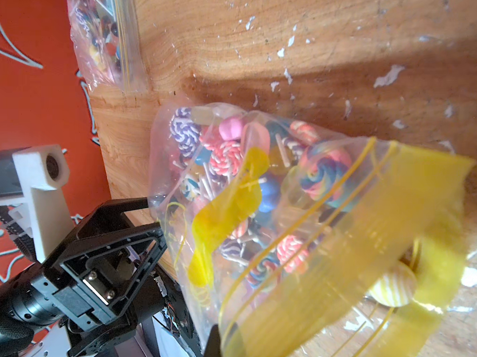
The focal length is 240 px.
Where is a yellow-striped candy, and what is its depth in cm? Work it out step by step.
Position in the image: (394, 285)
Edge pixels: (381, 303), (412, 272)
Size in pixels = sqrt((412 - 381)^2 + (303 - 272)^2) = 44 px
Actual size ≈ 1.9 cm
Distance from the camera = focal length * actual size / size in pixels = 240 * 1.9 / 44 = 10.4 cm
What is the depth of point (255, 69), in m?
0.161
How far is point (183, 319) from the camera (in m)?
0.385
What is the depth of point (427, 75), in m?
0.096
